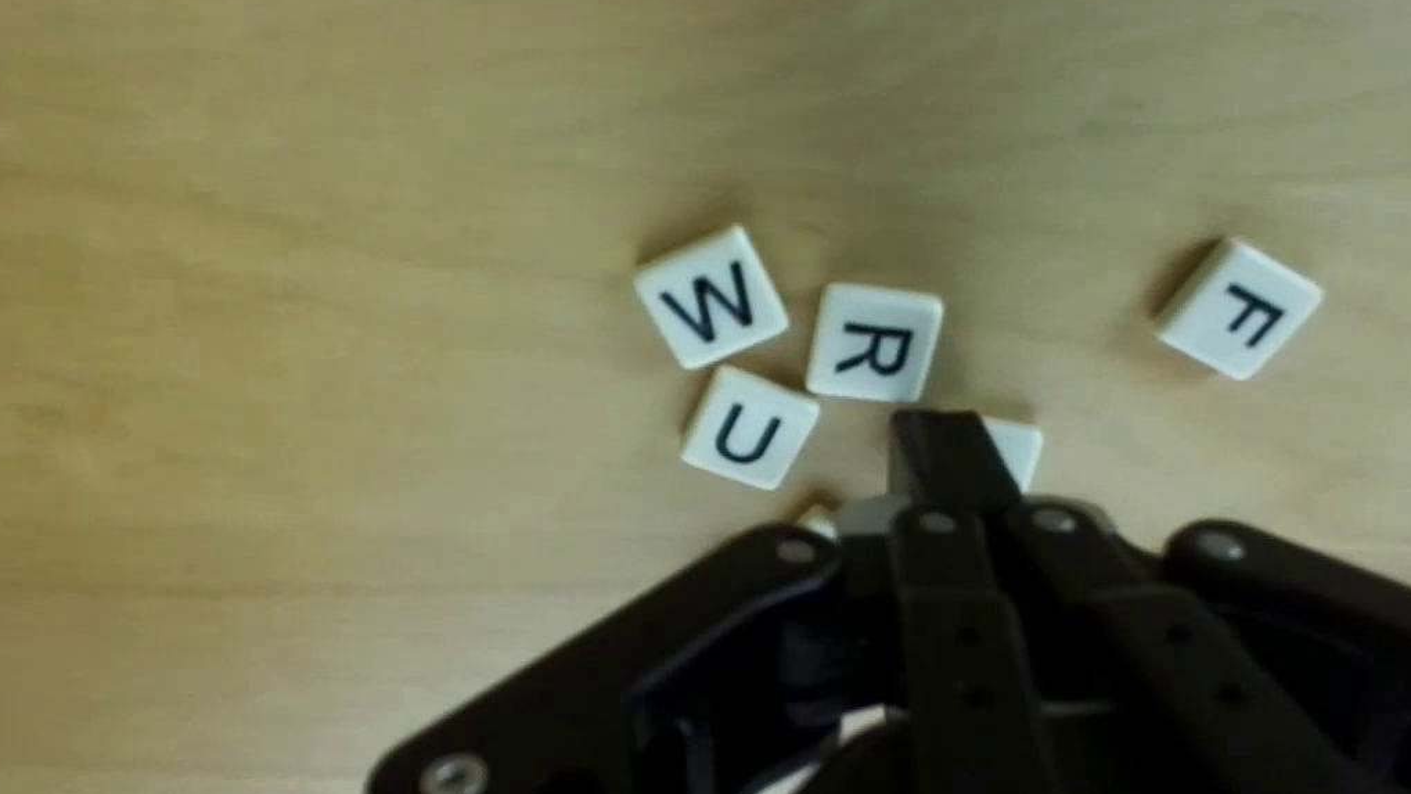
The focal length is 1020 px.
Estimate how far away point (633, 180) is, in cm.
14.9
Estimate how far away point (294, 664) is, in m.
0.201
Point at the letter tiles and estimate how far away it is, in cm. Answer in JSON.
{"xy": [875, 341], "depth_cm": 15.9}
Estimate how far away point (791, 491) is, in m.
0.179
